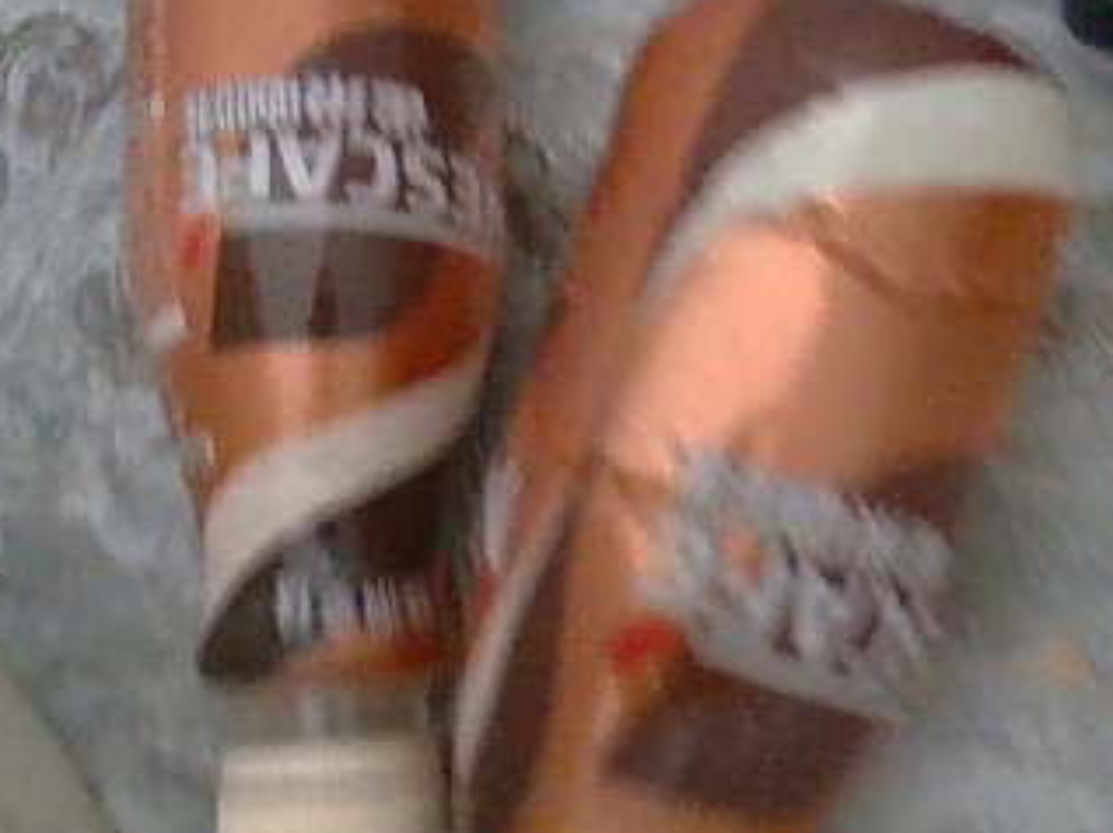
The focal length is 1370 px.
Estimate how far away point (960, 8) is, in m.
0.22
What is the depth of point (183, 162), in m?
0.19
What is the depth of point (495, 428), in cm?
22.2
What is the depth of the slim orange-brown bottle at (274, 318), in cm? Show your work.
Real span ≈ 5.1 cm
Edge pixels: (141, 318), (495, 318)
Apparent span = 495 - 141 = 354 px
Distance = focal length · real span / apparent span = 1370 · 5.1 / 354 = 19.7 cm
